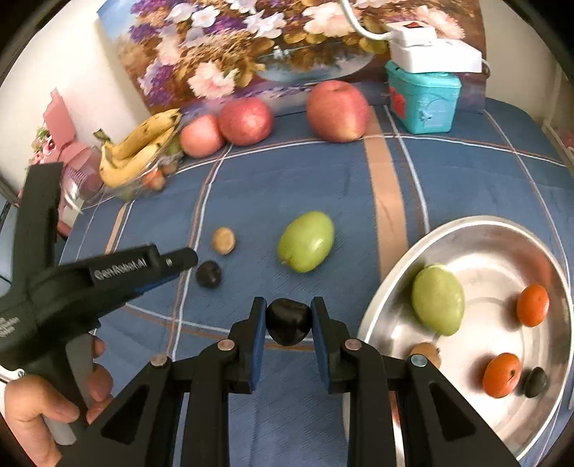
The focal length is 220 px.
Pulled directly away from the camera, would the green fruit located at 305,244 lead the way ahead of the dark fruit located at 287,318?
Yes
Would turning the camera to the right make the teal box located at 423,99 drift toward the edge of the frame?
No
